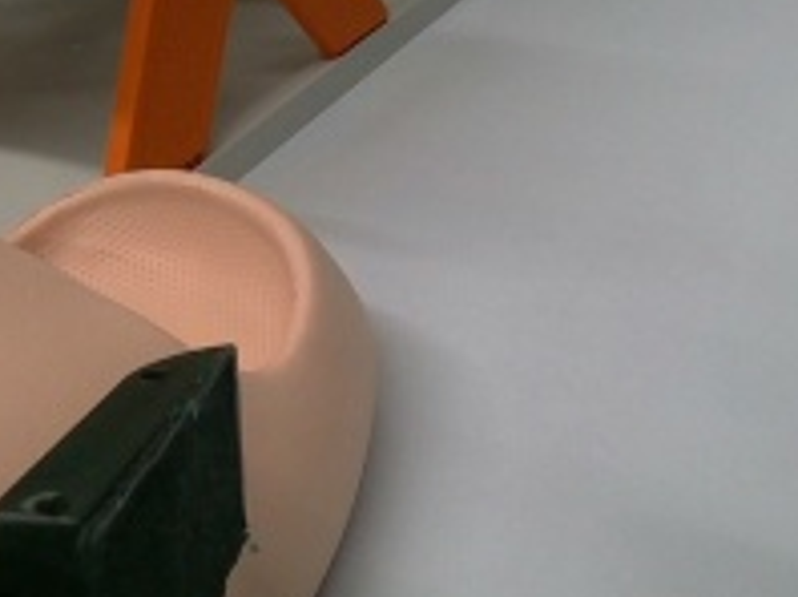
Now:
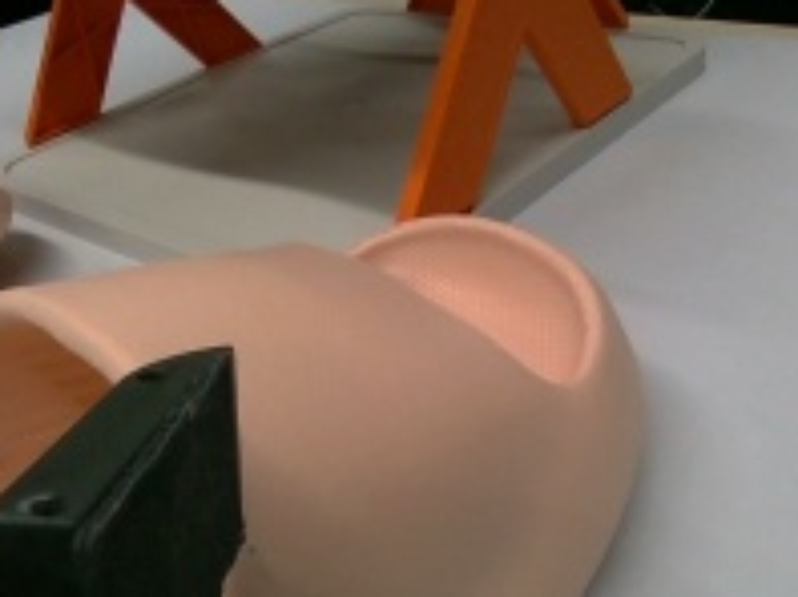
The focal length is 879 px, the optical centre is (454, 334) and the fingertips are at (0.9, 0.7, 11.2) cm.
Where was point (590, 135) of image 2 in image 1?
[342, 64]
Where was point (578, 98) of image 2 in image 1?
[322, 24]
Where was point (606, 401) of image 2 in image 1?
[321, 379]
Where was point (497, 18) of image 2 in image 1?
out of view
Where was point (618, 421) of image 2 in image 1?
[341, 401]
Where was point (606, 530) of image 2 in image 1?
[335, 527]
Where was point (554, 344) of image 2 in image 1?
[266, 316]
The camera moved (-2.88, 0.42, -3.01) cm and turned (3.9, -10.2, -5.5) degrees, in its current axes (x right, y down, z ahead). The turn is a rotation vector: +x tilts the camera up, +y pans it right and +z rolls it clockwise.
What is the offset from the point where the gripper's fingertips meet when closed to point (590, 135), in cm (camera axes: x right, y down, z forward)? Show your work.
Same point in image 1: (342, 64)
Lens distortion: small
Corrected for the turn = (342, 64) rotated by (-3.9, 10.2, 5.5) degrees = (522, 127)
Disparity in x = 522 - 590 = -68 px
Pixels from centre = 522 - 454 = 68 px
Depth = (focal length × move right - pixels from centre × move ahead) / disparity = (879 × (-2.88) - 68 × (-3.01)) / (-68) = (-2531.52 - (-204.68)) / (-68) = -2326.84 / (-68) = 34.2 cm
Right of the camera = (x - centre x) × depth / focal length = (590 - 454) × 34.2 / 879 = 5.3 cm
Down from the camera = (y - centre y) × depth / focal length = (135 - 334) × 34.2 / 879 = -7.7 cm
Offset = (right, down, depth) - fingertips = (5.3, -7.7, 34.2) - (0.9, 0.7, 11.2) = (4.4, -8.4, 23.0) cm
Is that point where the fingertips would close? no
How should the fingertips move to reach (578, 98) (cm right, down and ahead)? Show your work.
Same point in image 1: (322, 24)
Lens distortion: small
Corrected for the turn = (322, 24) rotated by (-3.9, 10.2, 5.5) degrees = (507, 89)
Disparity in x = 507 - 578 = -71 px
Pixels from centre = 507 - 454 = 53 px
Depth = (focal length × move right - pixels from centre × move ahead) / disparity = (879 × (-2.88) - 53 × (-3.01)) / (-71) = (-2531.52 - (-159.53)) / (-71) = -2371.99 / (-71) = 33.4 cm
Right of the camera = (x - centre x) × depth / focal length = (578 - 454) × 33.4 / 879 = 4.7 cm
Down from the camera = (y - centre y) × depth / focal length = (98 - 334) × 33.4 / 879 = -9.0 cm
Offset = (right, down, depth) - fingertips = (4.7, -9.0, 33.4) - (0.9, 0.7, 11.2) = (3.8, -9.7, 22.2) cm
Is that point where the fingertips would close? no
